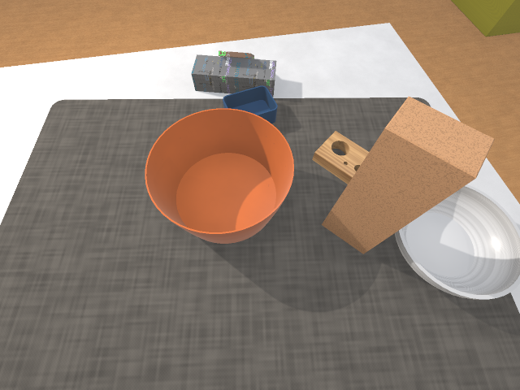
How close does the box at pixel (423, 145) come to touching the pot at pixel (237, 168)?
roughly 4.7 centimetres
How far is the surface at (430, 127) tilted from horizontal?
roughly 0 degrees
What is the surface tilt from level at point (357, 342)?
roughly 0 degrees
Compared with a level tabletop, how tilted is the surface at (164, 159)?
roughly 81 degrees
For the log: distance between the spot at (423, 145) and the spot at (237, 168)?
roughly 22.5 centimetres
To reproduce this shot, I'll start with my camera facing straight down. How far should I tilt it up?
roughly 27 degrees
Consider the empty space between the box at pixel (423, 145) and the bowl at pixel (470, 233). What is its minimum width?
roughly 0.6 centimetres
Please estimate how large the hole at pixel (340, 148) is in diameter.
roughly 2.4 centimetres
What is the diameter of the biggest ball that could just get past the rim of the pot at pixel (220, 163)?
roughly 14.6 centimetres
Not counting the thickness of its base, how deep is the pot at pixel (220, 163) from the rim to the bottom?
roughly 6.7 centimetres
